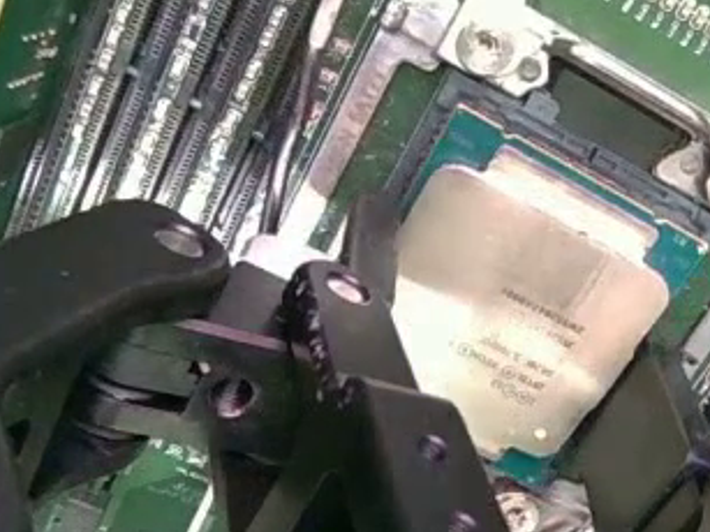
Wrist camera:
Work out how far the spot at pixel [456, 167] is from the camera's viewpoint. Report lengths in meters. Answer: 0.135
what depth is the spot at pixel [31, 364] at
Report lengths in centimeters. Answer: 8.1
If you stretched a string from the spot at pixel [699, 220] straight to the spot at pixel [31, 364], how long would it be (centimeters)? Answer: 10.7
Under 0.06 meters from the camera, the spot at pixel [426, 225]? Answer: no
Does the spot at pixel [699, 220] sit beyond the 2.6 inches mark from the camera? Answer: yes
